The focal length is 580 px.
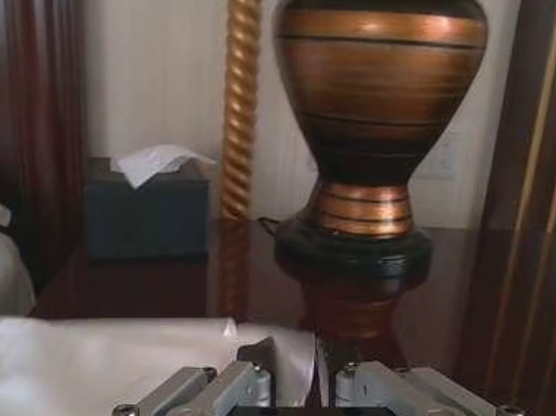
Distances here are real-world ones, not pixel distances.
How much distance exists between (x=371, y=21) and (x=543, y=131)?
1.813 feet

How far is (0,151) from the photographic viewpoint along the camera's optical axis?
854mm

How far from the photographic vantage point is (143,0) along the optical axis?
0.90m

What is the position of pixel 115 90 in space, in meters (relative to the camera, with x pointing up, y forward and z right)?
(0.191, 0.937, -0.265)

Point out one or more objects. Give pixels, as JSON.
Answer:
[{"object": "nightstand", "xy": [467, 311]}]

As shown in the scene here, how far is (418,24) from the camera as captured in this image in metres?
0.55

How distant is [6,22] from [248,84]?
346 mm

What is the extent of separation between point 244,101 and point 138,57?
19.7 centimetres

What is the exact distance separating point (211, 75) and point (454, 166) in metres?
0.46

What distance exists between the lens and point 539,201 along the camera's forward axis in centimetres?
100.9

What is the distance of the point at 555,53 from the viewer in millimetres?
931

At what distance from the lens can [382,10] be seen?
0.55m

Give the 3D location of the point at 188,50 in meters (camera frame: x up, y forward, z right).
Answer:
(0.250, 0.921, -0.143)

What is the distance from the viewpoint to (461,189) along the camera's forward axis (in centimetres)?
105.4

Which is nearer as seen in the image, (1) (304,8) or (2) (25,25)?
(1) (304,8)

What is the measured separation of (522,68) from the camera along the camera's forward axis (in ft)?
3.14

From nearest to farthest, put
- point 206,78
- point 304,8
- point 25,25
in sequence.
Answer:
point 304,8, point 25,25, point 206,78
